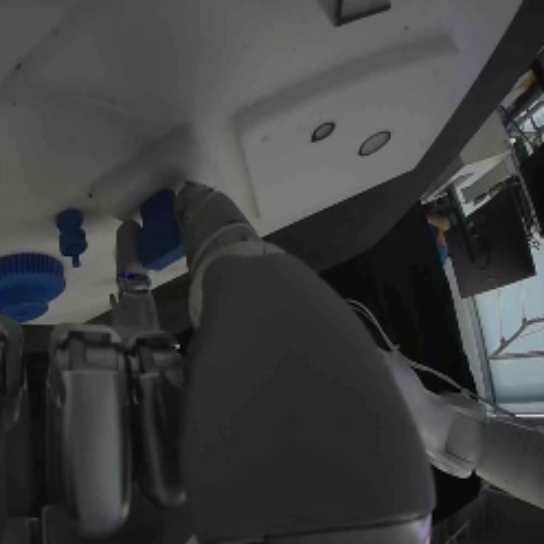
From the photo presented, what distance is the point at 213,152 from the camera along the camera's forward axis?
13.4 cm

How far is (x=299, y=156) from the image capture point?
0.159 metres

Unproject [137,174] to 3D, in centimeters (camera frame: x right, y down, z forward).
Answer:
(-5.4, -3.4, 11.1)

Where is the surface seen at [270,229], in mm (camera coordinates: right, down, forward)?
(-1, -30, 263)

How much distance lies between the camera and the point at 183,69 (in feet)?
0.283

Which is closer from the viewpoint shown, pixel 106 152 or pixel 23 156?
pixel 23 156

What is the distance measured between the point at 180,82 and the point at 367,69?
0.267ft

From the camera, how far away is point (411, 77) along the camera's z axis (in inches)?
5.13

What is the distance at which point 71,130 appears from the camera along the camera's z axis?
81 millimetres

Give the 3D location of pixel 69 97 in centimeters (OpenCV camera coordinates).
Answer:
(-5.9, -4.5, 7.0)

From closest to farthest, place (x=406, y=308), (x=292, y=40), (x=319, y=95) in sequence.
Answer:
(x=292, y=40), (x=319, y=95), (x=406, y=308)

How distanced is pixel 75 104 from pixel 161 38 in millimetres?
32

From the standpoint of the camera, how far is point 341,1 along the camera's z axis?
0.064m

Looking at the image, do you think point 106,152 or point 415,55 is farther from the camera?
point 415,55

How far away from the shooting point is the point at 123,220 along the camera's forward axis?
0.132 meters

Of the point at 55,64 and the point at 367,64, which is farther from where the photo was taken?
the point at 367,64

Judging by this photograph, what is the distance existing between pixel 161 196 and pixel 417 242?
150.5 cm

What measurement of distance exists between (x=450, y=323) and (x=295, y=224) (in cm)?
141.2

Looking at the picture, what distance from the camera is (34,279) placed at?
4.96 inches

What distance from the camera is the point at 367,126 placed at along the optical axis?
15.6 cm

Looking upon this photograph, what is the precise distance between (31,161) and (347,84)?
0.425 ft

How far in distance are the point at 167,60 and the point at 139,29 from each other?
0.57 inches

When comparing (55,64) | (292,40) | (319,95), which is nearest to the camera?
(55,64)
